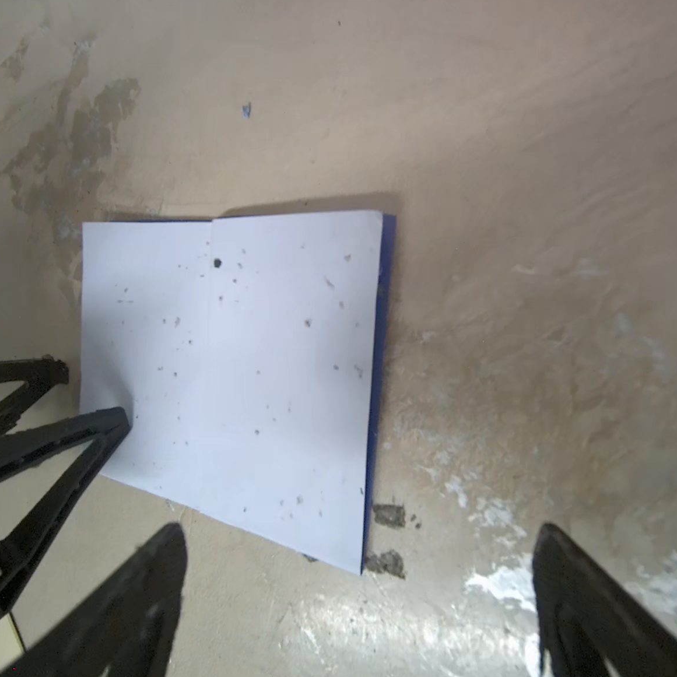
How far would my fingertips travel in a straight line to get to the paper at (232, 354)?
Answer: 112 millimetres from the fingertips.
